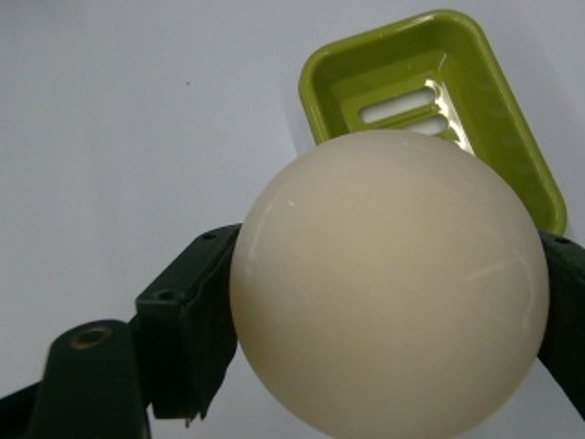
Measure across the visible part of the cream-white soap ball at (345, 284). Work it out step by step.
True size ~ 6.2 cm
Endpoints: (231, 284), (547, 284)
Size in pixels = 547 - 231 = 316 px
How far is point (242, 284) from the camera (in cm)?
7.8
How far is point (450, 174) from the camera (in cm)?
7.4
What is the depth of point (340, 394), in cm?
7.3
